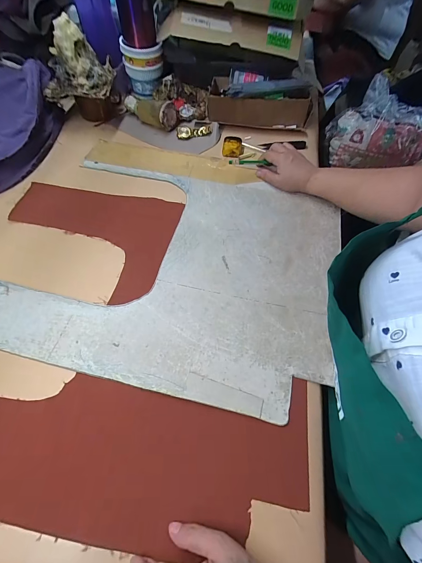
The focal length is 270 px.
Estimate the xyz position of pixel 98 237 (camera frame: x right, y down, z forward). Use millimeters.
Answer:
(-191, -74, 460)

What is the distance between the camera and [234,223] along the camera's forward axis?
1.550 ft

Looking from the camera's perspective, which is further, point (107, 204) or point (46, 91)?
point (46, 91)

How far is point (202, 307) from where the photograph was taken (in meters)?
0.394

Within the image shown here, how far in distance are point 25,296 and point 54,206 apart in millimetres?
181

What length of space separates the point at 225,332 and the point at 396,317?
20.6 centimetres

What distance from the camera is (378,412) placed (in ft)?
0.617

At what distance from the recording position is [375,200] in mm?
414

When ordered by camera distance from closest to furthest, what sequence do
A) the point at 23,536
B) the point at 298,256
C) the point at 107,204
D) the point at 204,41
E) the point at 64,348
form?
the point at 23,536, the point at 64,348, the point at 298,256, the point at 107,204, the point at 204,41

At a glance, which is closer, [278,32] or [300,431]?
[300,431]

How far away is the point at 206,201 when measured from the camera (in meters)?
0.501

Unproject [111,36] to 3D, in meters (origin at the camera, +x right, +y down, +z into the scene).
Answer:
(-0.209, -0.518, 0.572)

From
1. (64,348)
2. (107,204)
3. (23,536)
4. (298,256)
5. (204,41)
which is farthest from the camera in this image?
(204,41)

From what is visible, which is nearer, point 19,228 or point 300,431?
point 300,431

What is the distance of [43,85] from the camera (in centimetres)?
57.1

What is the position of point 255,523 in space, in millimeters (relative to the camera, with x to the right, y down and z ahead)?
(44, 242, 271)

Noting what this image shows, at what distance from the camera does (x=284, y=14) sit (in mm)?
520

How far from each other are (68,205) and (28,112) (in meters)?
0.216

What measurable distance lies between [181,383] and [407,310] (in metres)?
0.251

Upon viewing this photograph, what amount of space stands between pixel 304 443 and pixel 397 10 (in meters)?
1.703

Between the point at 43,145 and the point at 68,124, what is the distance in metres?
0.128

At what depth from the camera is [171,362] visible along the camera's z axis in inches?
13.88

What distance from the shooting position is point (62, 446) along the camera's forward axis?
30.7cm
